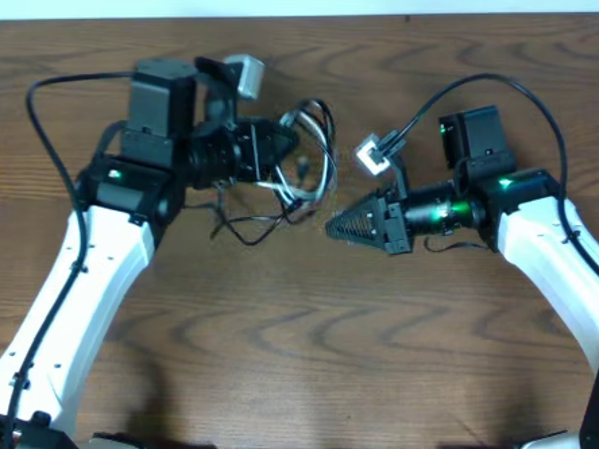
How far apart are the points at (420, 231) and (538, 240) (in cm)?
17.5
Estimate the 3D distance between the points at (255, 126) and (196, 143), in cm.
6.2
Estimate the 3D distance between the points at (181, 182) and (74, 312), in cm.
15.7
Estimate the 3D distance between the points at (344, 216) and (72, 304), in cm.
36.9
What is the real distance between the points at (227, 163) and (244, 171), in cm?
2.5
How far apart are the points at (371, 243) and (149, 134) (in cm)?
30.3
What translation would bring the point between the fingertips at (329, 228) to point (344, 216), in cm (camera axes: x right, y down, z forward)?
1.6, -1.4, -2.0
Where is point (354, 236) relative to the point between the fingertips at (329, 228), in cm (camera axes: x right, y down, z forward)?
2.8, 1.0, -1.6
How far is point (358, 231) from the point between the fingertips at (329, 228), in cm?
3.5
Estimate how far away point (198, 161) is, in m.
0.605
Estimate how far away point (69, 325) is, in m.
0.450
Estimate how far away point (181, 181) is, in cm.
55.2
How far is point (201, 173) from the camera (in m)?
0.612
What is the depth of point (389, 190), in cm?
71.4
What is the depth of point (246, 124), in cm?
62.3
